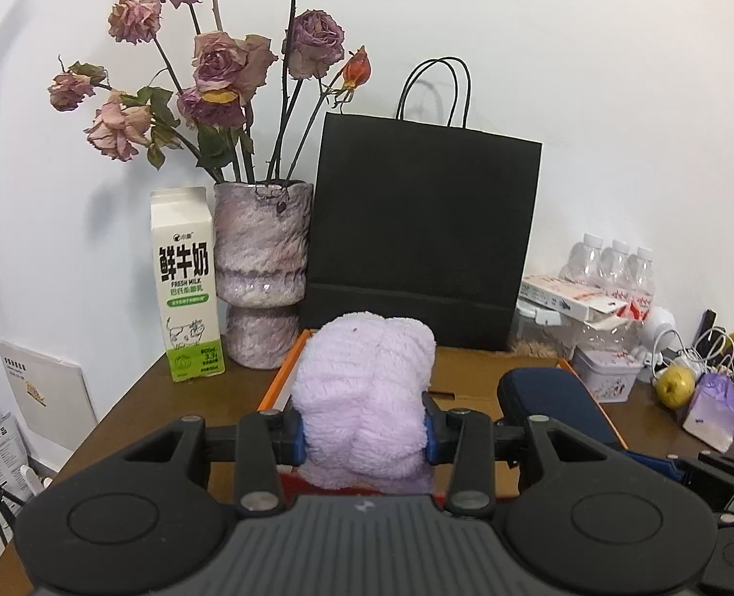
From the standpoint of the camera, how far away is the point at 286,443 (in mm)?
98

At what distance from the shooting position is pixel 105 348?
1.949ft

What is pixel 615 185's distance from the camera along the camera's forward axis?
1.515ft

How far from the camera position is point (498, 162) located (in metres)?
0.361

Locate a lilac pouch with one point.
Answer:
(715, 413)

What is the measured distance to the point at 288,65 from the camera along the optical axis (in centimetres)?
28.2

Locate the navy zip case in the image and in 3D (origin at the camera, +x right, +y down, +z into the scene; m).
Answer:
(551, 403), at (0.095, 0.054, 0.163)

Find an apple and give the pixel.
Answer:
(675, 387)

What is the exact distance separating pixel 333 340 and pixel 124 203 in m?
0.574

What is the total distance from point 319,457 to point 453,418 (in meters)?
0.046

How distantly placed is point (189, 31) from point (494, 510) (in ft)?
2.159

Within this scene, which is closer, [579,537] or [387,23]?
[579,537]

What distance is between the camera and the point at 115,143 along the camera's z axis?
0.257 metres

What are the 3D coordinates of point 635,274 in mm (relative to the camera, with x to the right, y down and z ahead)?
(452, -43, 481)

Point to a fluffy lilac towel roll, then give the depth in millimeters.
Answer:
(366, 401), 112 millimeters

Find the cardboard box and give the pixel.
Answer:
(469, 360)

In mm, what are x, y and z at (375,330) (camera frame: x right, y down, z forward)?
(3, 13, 142)

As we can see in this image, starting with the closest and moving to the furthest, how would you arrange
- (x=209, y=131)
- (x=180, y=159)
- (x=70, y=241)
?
(x=209, y=131), (x=180, y=159), (x=70, y=241)

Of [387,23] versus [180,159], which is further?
[180,159]

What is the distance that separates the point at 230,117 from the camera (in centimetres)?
29.4

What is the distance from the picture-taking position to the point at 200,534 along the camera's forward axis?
4.5 centimetres

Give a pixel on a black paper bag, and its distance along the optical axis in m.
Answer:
(423, 232), 0.396 m

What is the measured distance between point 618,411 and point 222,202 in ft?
1.962
